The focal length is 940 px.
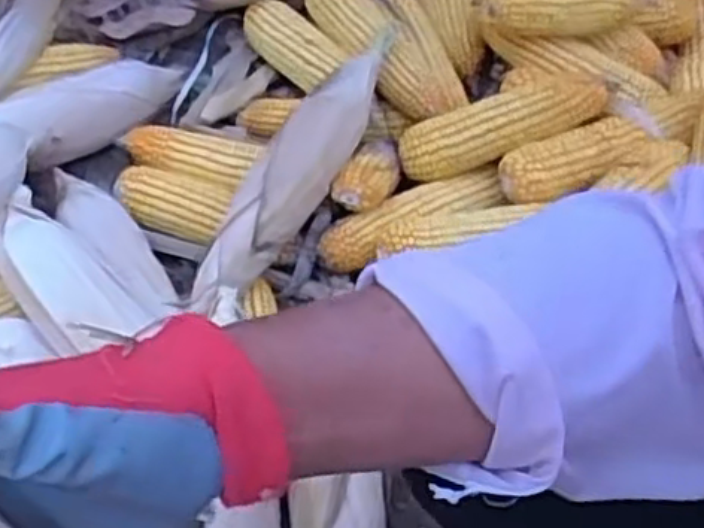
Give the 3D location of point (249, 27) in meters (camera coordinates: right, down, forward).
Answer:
(-0.110, -0.254, 1.008)

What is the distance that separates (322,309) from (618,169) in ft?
1.835

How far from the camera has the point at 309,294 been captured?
0.878 m

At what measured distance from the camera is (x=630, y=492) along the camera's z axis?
398 millimetres

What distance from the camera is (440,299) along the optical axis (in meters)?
0.338

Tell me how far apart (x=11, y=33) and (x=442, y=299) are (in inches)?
27.89

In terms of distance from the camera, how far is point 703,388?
14.43 inches

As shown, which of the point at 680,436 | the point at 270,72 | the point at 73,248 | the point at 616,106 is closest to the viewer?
the point at 680,436

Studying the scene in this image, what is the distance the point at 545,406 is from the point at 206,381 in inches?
4.92

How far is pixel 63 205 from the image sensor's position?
2.715 feet

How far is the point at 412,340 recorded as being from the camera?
33.6cm

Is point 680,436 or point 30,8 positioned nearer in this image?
point 680,436

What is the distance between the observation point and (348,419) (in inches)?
12.75

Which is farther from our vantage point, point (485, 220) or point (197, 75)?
point (197, 75)

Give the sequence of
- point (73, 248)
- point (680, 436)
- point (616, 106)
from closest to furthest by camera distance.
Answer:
point (680, 436)
point (73, 248)
point (616, 106)

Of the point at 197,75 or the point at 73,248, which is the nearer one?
the point at 73,248

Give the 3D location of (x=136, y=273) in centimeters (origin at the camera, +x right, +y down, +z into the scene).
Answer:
(-18.5, 0.8, 80.1)

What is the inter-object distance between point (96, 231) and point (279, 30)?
0.309m

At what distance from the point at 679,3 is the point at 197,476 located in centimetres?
85.2

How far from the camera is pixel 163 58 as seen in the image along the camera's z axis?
1059 millimetres

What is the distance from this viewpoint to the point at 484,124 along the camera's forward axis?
0.882 metres

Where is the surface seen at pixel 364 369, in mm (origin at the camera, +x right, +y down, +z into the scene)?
(4, 36, 328)

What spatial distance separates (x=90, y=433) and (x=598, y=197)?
224mm
